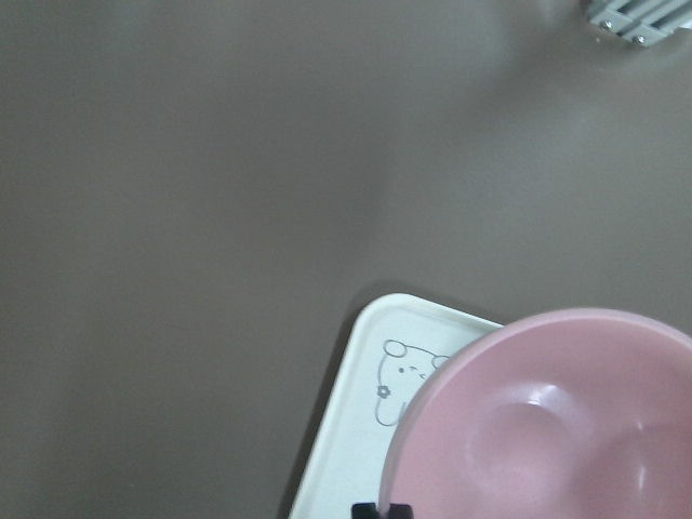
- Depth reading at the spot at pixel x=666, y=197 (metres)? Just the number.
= 0.436
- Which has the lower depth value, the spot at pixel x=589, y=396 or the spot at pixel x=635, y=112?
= spot at pixel x=589, y=396
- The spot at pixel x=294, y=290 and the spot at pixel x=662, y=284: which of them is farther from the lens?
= spot at pixel x=662, y=284
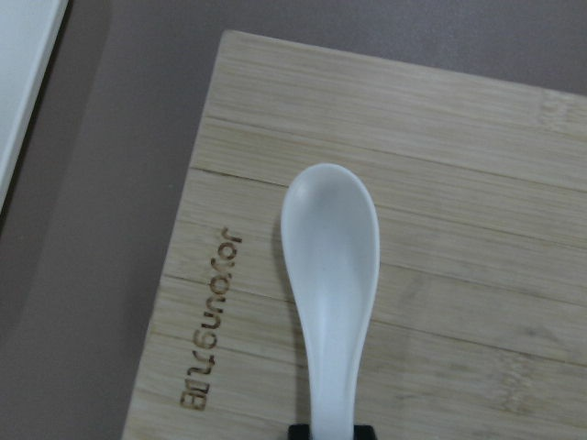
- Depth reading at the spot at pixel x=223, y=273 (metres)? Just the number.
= 0.171
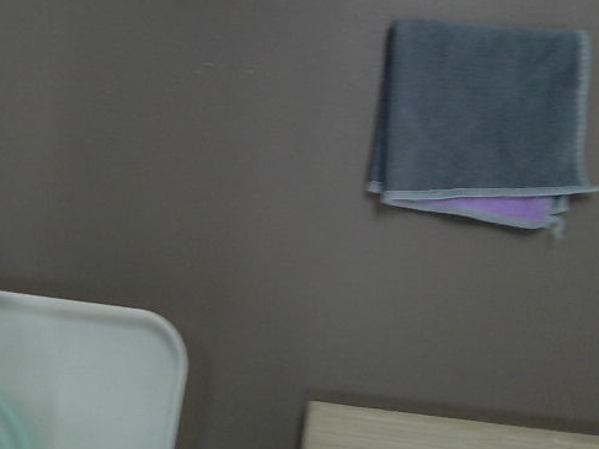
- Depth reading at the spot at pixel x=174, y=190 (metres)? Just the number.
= 0.360
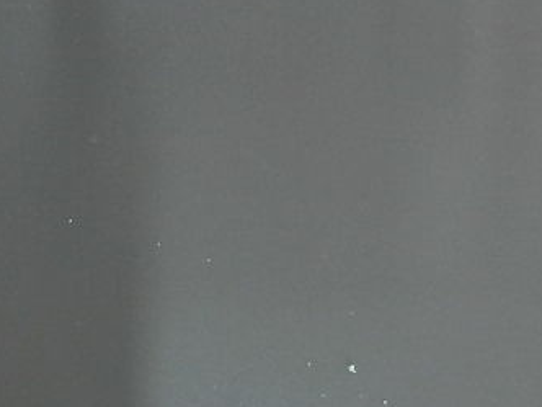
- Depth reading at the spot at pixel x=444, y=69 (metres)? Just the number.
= 0.325
